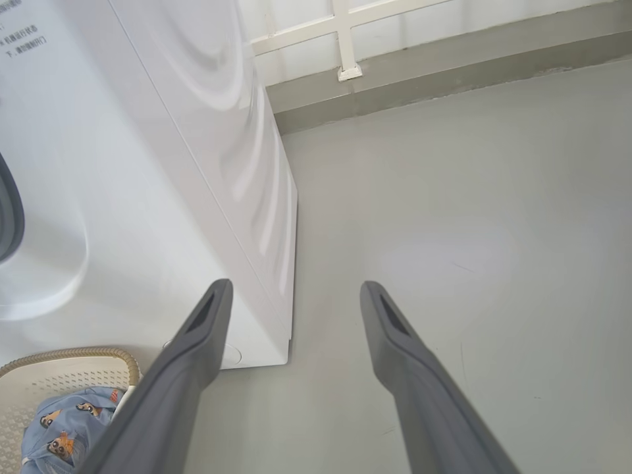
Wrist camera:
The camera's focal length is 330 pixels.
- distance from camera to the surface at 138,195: 23.4 cm
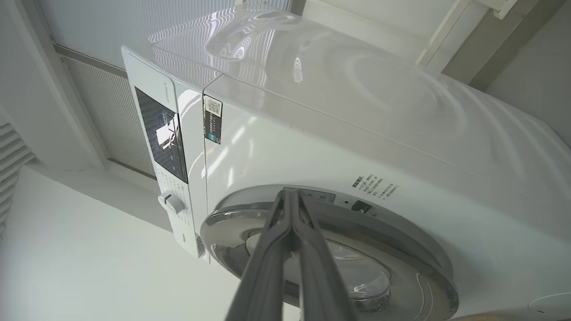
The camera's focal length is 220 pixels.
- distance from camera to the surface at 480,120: 34.6 cm
